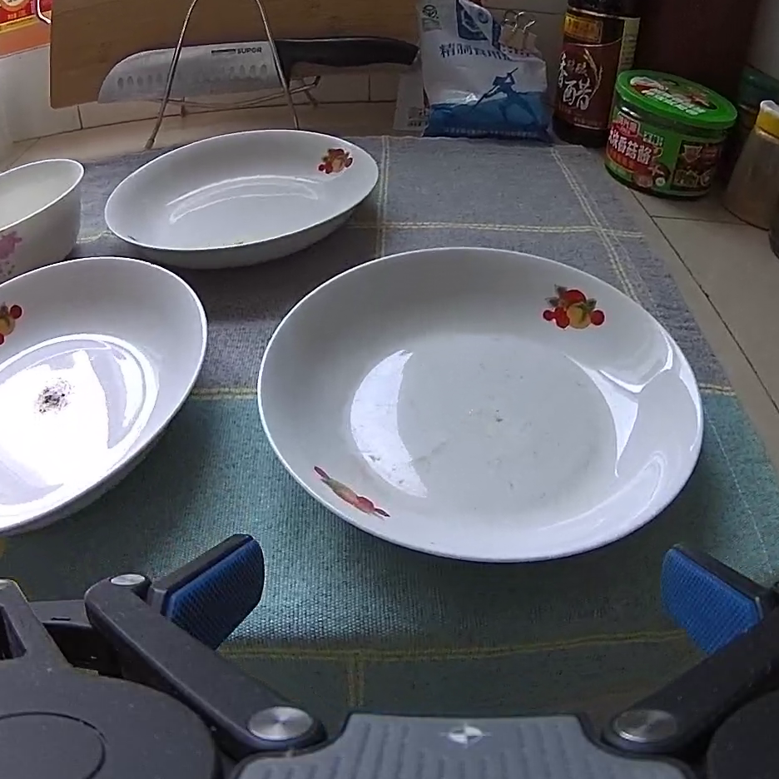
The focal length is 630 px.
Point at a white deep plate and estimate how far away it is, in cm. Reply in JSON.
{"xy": [428, 395], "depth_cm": 28.2}
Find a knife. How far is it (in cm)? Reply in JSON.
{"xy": [210, 68], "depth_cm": 47.0}
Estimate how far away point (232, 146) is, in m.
0.423
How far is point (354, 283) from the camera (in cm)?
29.6
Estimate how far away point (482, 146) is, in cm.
50.6
